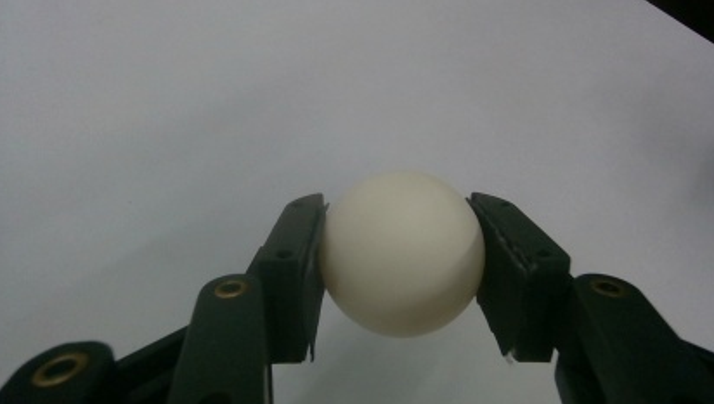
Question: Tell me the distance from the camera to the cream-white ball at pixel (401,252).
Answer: About 0.074 m.

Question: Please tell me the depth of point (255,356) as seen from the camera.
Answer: About 0.054 m.

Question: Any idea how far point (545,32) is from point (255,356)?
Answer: About 0.346 m.

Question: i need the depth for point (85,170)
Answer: About 0.169 m.

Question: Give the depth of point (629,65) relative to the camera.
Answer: About 0.310 m.

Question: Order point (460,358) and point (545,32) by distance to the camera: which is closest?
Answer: Point (460,358).

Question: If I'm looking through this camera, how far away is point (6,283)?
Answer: About 0.142 m.

